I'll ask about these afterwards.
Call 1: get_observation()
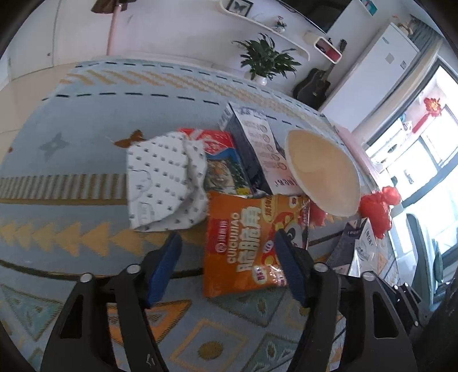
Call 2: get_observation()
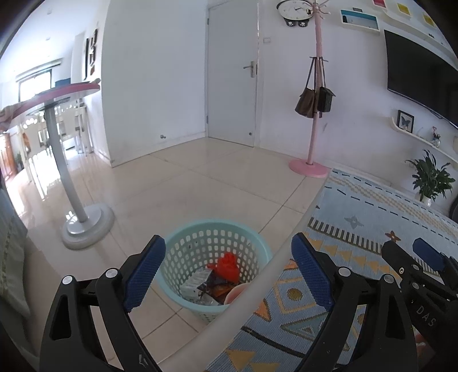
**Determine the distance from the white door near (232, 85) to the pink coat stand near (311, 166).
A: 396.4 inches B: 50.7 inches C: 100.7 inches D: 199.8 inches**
B: 50.7 inches

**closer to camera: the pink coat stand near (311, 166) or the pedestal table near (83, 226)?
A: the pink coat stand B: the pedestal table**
B: the pedestal table

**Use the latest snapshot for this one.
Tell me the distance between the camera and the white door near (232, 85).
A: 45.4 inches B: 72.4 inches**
B: 72.4 inches

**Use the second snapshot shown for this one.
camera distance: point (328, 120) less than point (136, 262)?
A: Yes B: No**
B: No

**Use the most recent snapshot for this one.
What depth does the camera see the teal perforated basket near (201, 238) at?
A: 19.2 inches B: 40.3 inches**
A: 19.2 inches

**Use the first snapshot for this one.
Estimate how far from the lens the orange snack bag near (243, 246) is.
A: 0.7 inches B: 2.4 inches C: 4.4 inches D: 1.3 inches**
C: 4.4 inches

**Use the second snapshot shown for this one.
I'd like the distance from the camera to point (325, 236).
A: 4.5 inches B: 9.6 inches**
B: 9.6 inches

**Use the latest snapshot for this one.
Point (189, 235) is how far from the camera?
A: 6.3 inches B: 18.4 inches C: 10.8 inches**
B: 18.4 inches

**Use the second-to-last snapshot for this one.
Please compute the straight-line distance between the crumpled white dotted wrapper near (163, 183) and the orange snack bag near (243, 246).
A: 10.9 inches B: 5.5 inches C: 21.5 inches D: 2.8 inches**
D: 2.8 inches

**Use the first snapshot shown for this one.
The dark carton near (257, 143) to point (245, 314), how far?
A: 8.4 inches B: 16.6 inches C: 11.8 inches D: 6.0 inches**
D: 6.0 inches

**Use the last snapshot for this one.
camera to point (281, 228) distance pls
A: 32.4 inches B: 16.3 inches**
A: 32.4 inches

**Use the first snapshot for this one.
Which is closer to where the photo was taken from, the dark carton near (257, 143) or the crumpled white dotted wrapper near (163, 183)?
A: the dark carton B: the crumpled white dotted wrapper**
B: the crumpled white dotted wrapper

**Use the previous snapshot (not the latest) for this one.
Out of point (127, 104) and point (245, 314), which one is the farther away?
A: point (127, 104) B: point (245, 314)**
A: point (127, 104)

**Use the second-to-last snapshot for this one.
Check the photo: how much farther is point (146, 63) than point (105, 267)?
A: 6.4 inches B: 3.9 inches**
A: 6.4 inches

